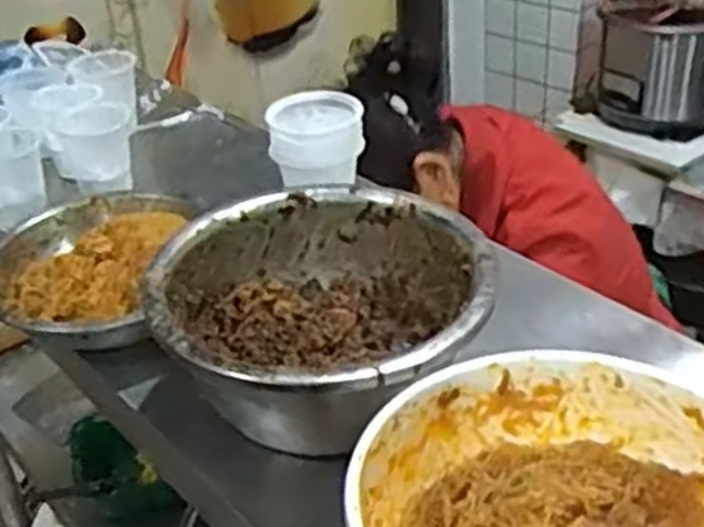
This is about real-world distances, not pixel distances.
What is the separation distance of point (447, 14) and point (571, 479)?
70.95 inches

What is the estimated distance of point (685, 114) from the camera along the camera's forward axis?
183.0 centimetres

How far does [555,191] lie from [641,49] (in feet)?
2.806

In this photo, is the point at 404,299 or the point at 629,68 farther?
the point at 629,68

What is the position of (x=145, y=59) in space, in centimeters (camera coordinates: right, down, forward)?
(-33.3, -32.9, 154.0)

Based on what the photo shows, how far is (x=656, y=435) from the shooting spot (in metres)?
0.441

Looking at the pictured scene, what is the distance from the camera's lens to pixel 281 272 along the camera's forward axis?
58.6 cm

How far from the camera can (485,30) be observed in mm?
2120

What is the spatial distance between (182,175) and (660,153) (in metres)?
1.294

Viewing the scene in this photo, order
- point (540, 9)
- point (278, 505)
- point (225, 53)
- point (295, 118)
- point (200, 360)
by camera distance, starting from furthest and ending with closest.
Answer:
point (540, 9)
point (225, 53)
point (295, 118)
point (278, 505)
point (200, 360)

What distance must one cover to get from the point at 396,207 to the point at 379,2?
153.0 centimetres

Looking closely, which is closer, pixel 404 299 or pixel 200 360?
pixel 200 360

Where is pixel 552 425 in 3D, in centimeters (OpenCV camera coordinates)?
(9.6, 7.8, 45.8)

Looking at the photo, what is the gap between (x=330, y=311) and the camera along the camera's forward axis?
57.3cm

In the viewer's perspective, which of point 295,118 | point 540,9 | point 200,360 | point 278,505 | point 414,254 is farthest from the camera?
point 540,9

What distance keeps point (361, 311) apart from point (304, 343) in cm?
5.0

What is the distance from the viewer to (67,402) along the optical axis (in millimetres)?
855

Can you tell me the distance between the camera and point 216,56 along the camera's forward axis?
68.66 inches

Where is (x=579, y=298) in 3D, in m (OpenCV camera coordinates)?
(0.140, 0.022, 0.592)

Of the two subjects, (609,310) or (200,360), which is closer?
(200,360)

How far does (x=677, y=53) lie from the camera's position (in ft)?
5.850

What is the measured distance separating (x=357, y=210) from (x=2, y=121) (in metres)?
0.292

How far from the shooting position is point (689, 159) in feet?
6.044
